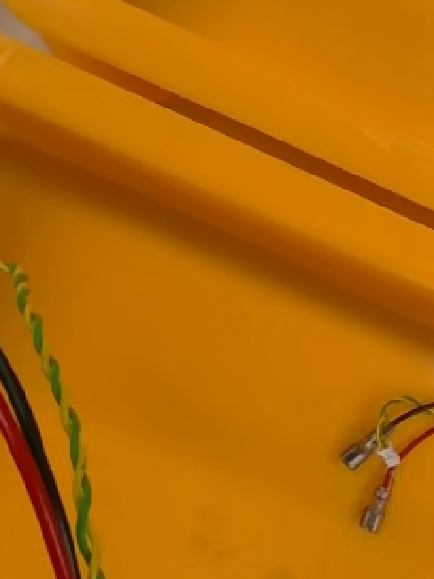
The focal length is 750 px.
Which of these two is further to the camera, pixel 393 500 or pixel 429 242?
pixel 393 500

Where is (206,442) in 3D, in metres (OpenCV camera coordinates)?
(-0.004, 0.057, 0.275)

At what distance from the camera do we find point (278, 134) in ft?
0.68

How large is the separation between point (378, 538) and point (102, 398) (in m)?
0.12

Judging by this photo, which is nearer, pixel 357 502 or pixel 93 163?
pixel 93 163

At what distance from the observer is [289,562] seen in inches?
11.11

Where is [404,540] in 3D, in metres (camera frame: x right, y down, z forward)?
(0.072, 0.097, 0.287)

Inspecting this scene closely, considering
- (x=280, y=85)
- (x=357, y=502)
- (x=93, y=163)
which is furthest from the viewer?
(x=357, y=502)

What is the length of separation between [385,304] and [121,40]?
13.4cm

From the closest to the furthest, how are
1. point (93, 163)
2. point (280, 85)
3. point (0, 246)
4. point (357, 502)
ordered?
point (280, 85), point (93, 163), point (0, 246), point (357, 502)

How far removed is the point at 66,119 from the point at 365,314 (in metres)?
0.13

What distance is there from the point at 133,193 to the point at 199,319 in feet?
0.16

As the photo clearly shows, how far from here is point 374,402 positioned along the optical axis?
28.1cm

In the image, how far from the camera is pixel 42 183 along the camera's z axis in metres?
0.26

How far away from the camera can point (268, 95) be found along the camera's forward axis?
0.672ft

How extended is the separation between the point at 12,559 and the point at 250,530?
0.09m

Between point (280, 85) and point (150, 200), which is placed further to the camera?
point (150, 200)

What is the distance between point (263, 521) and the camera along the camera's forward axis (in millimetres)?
280

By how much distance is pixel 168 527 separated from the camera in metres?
0.28

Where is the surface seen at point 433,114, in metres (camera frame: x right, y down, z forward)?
(0.071, -0.058, 0.276)

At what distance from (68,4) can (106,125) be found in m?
0.03

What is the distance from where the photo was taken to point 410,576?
0.29 m

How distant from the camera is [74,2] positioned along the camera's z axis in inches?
7.73
